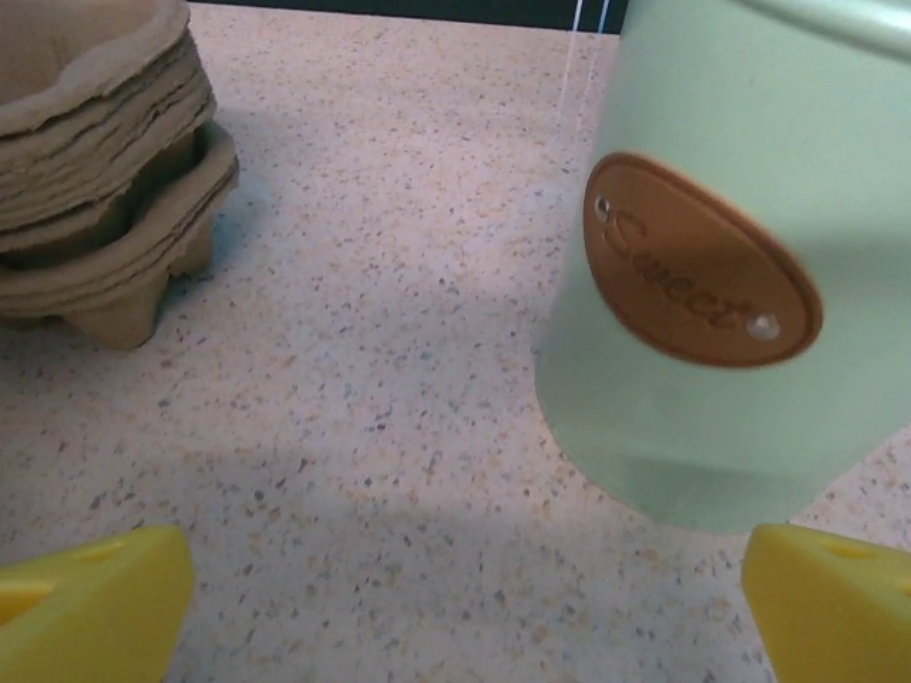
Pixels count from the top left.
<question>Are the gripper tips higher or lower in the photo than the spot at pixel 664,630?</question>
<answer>higher</answer>
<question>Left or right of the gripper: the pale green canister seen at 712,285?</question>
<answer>right</answer>
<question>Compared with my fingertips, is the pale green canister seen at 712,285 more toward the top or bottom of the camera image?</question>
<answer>top</answer>
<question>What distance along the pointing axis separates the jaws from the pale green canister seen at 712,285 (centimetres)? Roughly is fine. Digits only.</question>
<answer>3</answer>
